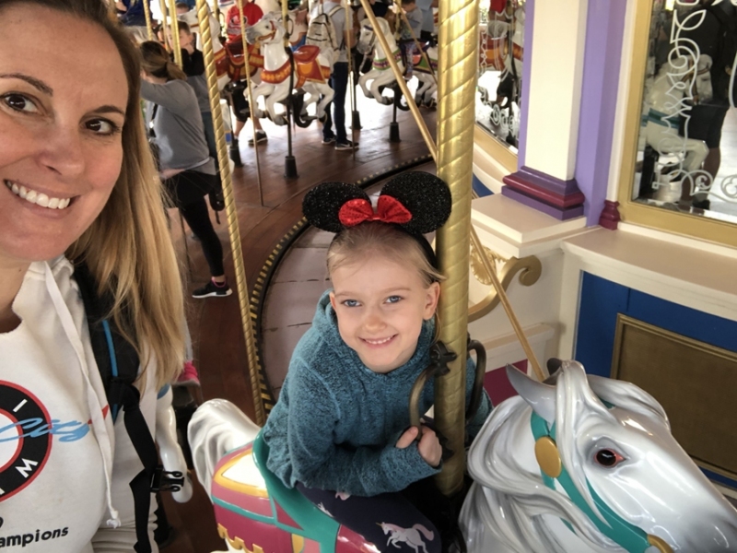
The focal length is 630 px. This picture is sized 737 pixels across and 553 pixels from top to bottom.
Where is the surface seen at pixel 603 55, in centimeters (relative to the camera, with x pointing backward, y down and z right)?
(-199, -70, 75)

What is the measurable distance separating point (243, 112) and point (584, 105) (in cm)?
500

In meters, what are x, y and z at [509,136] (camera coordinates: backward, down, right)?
(-2.79, -0.62, 0.63)

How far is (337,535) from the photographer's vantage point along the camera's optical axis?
1.07 m

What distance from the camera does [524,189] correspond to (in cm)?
232

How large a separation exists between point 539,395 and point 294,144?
6.33m

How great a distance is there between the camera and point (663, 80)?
77.1 inches

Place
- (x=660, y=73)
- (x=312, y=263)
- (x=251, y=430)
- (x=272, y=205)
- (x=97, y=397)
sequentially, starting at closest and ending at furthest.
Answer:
(x=97, y=397), (x=251, y=430), (x=660, y=73), (x=312, y=263), (x=272, y=205)

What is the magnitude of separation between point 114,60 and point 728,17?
1.69m

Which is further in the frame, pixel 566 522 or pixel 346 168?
pixel 346 168

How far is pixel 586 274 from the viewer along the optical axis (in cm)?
215

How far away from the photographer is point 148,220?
3.79 feet

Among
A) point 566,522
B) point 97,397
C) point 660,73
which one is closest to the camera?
point 566,522

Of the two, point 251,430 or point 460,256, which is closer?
point 460,256

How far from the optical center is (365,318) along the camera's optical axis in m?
0.89

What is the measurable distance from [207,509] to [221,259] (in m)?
1.81

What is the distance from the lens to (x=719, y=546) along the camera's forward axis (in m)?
0.70

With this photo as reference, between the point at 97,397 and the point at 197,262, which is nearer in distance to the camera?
the point at 97,397

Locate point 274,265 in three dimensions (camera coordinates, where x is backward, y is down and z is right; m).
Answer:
(-4.09, -0.07, -0.62)

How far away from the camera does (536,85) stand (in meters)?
2.21

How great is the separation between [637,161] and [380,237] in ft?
4.99

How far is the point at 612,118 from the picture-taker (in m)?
2.09

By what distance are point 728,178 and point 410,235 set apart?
1478 mm
